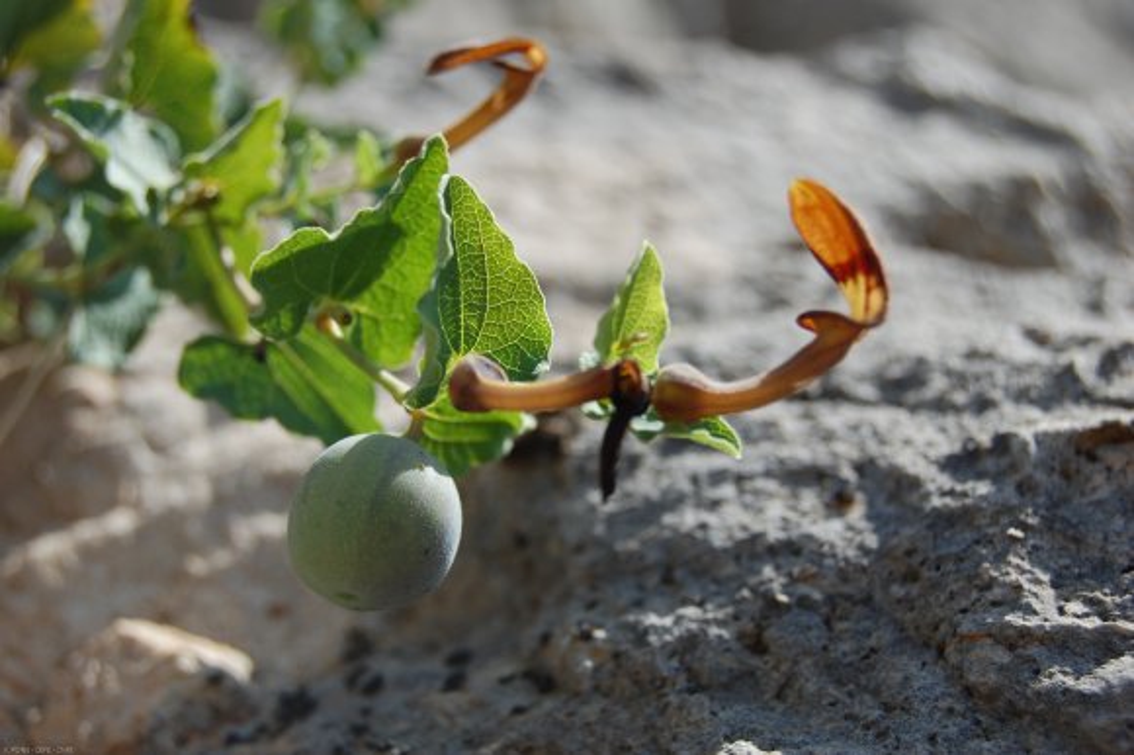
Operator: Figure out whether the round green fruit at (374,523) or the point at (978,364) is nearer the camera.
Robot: The round green fruit at (374,523)
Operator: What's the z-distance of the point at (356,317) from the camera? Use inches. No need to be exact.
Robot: Roughly 11in
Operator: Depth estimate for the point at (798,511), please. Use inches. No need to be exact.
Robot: Roughly 12in
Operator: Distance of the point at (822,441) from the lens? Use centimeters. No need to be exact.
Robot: Roughly 31cm
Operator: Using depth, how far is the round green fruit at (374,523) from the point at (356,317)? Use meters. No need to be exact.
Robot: Roughly 0.04m
